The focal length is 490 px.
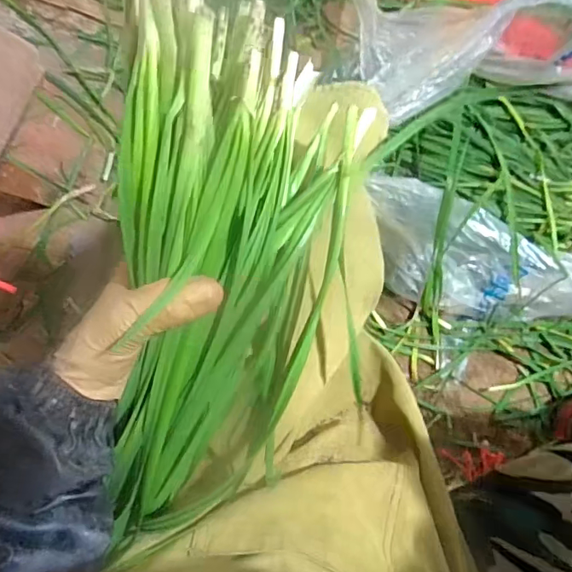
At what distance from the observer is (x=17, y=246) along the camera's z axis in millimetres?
778

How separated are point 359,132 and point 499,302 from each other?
0.62 metres

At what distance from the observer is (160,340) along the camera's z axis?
0.936 feet

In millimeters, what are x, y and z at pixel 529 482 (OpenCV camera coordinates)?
(223, 181, 432)

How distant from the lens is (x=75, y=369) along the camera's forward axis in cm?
27.5

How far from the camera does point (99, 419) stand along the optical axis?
0.29 m

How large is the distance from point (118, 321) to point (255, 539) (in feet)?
0.53

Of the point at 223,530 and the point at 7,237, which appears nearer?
the point at 223,530

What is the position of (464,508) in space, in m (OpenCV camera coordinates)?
(0.172, 0.216, 0.451)

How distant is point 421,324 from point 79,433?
652 mm

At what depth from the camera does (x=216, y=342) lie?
292 millimetres

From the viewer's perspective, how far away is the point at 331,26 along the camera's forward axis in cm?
91.5

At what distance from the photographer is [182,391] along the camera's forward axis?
29.0 cm

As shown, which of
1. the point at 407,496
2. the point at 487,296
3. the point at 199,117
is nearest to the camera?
the point at 199,117

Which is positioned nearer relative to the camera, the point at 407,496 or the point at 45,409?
the point at 45,409

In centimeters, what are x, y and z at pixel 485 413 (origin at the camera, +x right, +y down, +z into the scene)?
(34.2, 22.4, 82.8)

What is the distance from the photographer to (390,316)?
0.83 metres

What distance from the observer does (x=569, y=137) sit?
849mm

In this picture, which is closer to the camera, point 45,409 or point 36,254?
point 45,409

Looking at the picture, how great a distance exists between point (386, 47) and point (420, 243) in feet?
0.93

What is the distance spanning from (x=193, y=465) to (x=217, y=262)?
0.446ft

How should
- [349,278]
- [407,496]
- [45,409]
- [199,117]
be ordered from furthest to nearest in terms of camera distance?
[407,496] > [349,278] > [45,409] > [199,117]

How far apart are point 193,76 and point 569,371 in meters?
0.85
